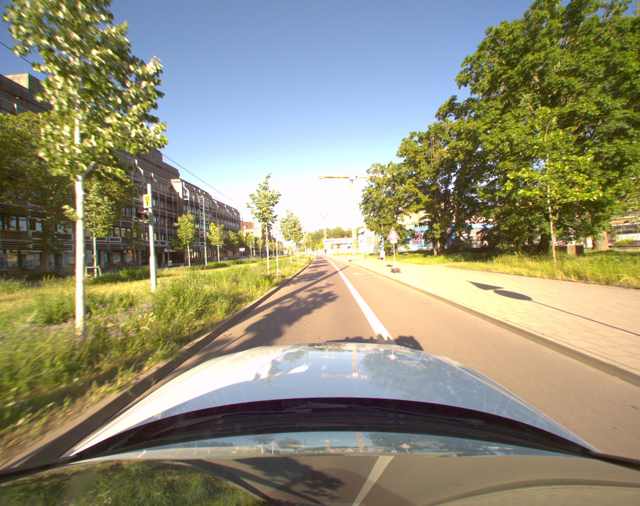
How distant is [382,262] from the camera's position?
28.4 m

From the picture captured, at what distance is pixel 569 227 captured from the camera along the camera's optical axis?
1320cm

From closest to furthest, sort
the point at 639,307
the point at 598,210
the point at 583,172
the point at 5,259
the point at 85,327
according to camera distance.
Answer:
1. the point at 85,327
2. the point at 639,307
3. the point at 583,172
4. the point at 598,210
5. the point at 5,259

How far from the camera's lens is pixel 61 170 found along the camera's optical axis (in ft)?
11.4

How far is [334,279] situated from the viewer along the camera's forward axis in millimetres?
13497

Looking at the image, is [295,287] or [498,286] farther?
[295,287]

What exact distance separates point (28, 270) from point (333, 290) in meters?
41.4

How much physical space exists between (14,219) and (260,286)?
136 feet

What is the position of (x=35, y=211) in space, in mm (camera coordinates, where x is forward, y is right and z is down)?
(27265, -32910, -4540)

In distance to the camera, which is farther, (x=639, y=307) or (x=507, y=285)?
(x=507, y=285)

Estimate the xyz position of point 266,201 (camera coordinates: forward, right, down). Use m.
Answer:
(13.93, -3.35, -2.89)

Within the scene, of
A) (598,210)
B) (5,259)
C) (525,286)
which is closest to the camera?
(525,286)

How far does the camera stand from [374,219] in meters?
35.8

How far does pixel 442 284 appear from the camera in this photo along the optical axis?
958cm

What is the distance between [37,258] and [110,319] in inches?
1690

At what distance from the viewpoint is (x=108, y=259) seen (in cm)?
3991

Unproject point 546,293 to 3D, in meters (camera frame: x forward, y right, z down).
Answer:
(6.81, 6.30, 1.18)

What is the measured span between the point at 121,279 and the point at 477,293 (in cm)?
1845

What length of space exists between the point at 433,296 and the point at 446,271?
7121 mm

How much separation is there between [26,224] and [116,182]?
136 ft

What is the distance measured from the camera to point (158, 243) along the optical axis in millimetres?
53564

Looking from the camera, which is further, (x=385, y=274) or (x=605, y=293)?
(x=385, y=274)

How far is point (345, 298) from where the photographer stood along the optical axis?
26.1 ft
